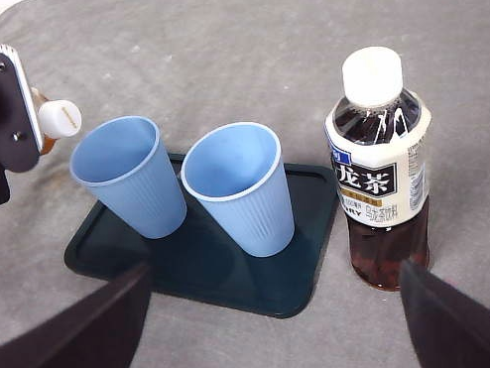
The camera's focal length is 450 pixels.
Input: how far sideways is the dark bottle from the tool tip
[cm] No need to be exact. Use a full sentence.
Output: The left-right offset of the dark bottle with respect to the end effector is 6 centimetres to the right.
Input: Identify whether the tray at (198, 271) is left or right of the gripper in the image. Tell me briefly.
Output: Measured against the claw, the tray lies left.
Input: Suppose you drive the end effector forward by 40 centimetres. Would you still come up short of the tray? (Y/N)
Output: N
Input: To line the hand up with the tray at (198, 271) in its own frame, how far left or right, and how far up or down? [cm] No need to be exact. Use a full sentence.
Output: The gripper should go 7 centimetres to the left and 17 centimetres down.
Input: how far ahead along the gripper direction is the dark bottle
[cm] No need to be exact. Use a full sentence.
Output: The dark bottle lies ahead of the gripper tips, along the gripper axis, by 13 centimetres.
